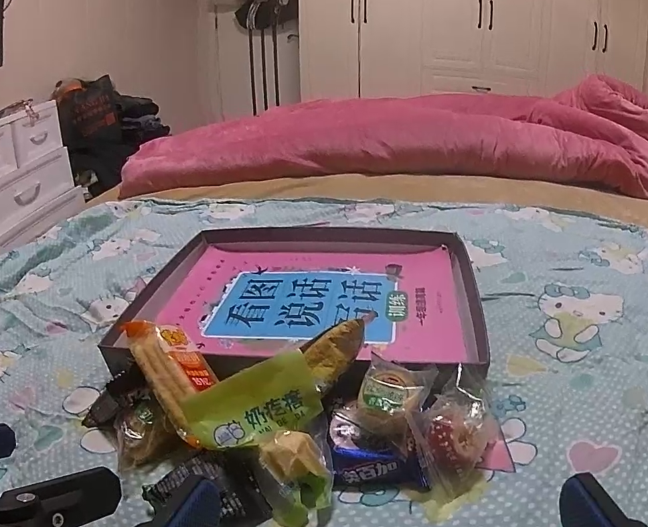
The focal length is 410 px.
Looking at this photo, is the shallow dark box located at (474, 299) or the blue pack located at (377, 466) farther from where the picture was taken?
The shallow dark box
Now find how far the green bag located at (264, 406) is from the blue pack located at (377, 466).
3.0 in
What depth does the camera see the crumpled pink quilt located at (431, 145) at?
30.3 in
Give me the depth of the long biscuit pack located at (167, 369).
9.5 in
In the actual world, the long biscuit pack located at (167, 369) is how far from the crumpled pink quilt located at (431, 145)?
26.7 in
Does point (52, 498) lie farther from the camera than the pink book located at (304, 299)? (Y/N)
N
